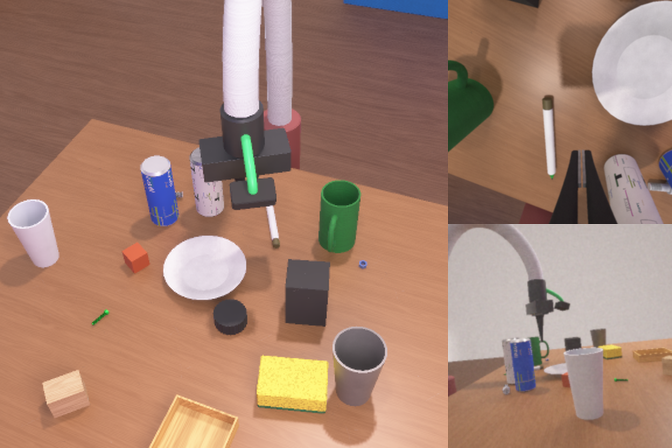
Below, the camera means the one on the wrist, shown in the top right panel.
- TCP correction for the plate seen at x=655, y=63 (inches; count right and up as positive): (3.6, 2.2)
- Cam-frame TCP up/down to face the bolt seen at x=661, y=188: down
- TCP correction for the can seen at x=630, y=194 (inches; use signs: + is right and up): (2.3, -3.4)
- end effector lateral offset to the marker seen at x=549, y=135 (inches; positive means right): -1.7
- the bolt seen at x=661, y=188 lateral offset from jaws (inches; use signs: + is right): 5.3
- TCP advance needed to reach the plate seen at x=655, y=63 (inches): 3.8
